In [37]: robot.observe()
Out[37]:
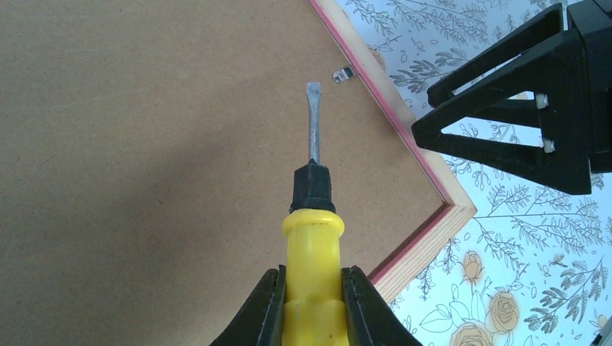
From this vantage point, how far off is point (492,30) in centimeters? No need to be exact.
29cm
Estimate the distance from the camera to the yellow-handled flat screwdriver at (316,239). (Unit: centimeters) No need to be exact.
9cm
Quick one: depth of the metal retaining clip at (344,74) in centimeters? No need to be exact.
21cm
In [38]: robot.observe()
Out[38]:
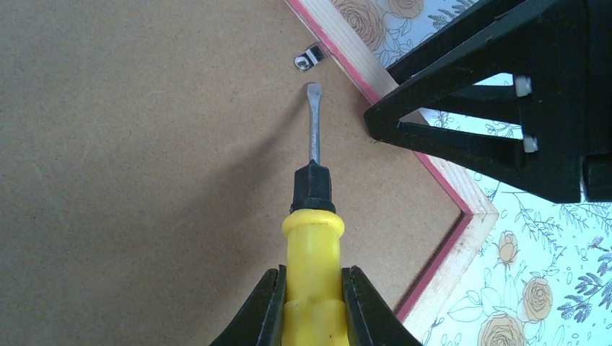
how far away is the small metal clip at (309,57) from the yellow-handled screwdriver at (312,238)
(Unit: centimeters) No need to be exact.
9cm
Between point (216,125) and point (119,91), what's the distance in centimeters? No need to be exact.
4cm
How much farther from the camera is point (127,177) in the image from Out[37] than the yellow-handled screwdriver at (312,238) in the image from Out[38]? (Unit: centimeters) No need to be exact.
6cm
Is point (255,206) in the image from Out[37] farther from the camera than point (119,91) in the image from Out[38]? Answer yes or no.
Yes
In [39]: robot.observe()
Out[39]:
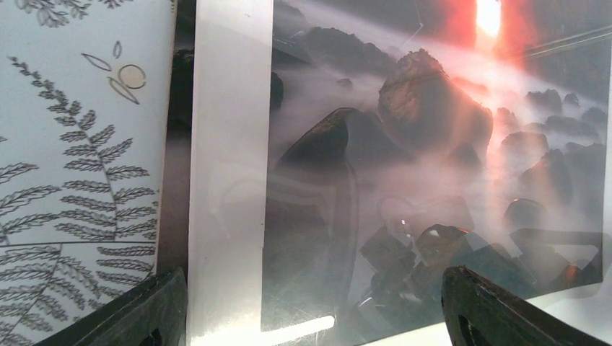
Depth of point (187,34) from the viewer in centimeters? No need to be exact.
10cm
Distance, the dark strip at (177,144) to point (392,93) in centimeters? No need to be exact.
9cm
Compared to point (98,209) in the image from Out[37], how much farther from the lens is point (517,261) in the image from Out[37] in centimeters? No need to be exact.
9cm
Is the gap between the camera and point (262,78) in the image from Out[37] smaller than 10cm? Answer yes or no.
No
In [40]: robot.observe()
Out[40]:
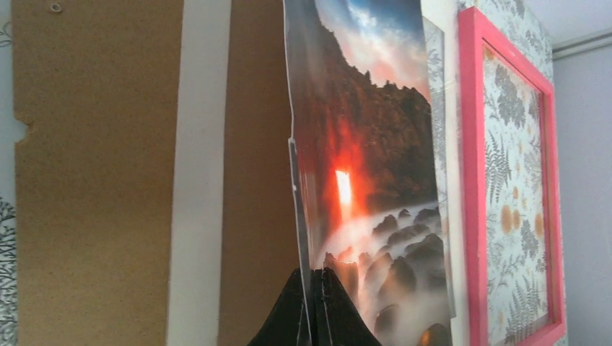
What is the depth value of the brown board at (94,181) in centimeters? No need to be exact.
13cm
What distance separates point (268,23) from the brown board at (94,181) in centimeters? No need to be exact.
13cm
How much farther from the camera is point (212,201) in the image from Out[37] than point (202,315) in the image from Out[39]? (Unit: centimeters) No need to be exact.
6cm
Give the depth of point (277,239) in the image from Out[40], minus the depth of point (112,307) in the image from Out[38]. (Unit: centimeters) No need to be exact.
8cm
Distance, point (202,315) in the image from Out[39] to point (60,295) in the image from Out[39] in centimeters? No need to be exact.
4cm
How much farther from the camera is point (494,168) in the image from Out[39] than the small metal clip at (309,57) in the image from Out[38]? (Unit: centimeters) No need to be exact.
3cm
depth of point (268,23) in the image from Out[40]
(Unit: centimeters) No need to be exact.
19cm
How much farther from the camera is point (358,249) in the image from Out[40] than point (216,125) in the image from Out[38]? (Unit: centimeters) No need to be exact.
11cm
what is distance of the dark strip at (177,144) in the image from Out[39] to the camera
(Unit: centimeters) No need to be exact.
10cm
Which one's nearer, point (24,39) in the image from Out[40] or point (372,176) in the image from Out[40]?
Point (24,39) in the image from Out[40]
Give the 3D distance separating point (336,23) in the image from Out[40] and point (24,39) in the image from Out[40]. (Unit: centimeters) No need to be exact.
18cm
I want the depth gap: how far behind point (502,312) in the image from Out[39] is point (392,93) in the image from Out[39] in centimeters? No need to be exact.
7cm
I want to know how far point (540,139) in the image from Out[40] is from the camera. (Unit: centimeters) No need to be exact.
56cm
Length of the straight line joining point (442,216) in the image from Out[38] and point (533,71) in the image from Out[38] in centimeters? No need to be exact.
10cm
